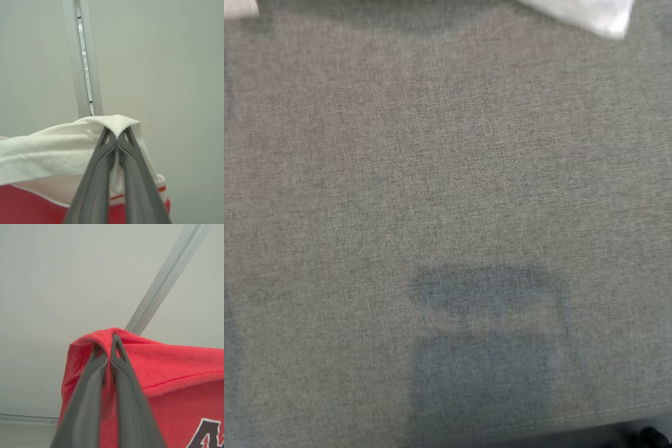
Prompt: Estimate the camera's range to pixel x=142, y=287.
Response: 0.424 m

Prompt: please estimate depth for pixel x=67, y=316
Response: 0.399 m

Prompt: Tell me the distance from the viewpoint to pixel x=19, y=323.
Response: 0.366 m

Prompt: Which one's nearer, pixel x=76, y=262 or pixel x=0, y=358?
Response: Pixel x=76, y=262

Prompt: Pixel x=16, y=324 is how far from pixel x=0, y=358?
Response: 0.126 m

